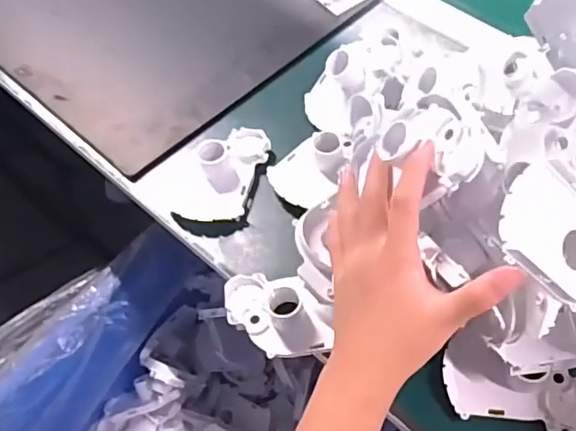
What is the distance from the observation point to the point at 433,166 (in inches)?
13.19

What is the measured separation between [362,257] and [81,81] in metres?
0.400

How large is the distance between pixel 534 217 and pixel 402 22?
37.5 cm

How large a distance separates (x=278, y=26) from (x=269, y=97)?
0.103 meters

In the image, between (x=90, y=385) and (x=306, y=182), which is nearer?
(x=306, y=182)

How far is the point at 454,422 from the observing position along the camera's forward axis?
14.59 inches

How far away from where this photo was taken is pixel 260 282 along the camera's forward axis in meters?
0.447

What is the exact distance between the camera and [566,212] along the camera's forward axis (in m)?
0.314

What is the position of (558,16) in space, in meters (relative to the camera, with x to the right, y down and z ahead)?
(0.195, -0.143, 0.399)

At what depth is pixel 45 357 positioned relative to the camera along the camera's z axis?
0.631 meters

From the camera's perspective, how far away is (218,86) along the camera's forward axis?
0.597 meters

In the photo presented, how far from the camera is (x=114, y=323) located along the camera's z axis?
68.5 centimetres

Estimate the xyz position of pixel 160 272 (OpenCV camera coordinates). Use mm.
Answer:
(-147, 71, 693)

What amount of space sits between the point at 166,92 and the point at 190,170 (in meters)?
0.105

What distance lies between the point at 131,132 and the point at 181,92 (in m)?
0.066

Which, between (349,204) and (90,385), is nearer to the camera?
(349,204)

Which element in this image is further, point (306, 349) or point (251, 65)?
point (251, 65)

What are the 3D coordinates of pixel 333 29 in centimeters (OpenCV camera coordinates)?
(5.2, -19.6, 62.2)

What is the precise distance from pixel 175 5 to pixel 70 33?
115 millimetres

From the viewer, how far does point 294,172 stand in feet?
1.664

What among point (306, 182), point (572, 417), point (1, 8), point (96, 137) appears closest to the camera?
point (572, 417)

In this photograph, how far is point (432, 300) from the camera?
0.317 m

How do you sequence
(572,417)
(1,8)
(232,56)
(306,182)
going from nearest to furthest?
(572,417) → (306,182) → (232,56) → (1,8)
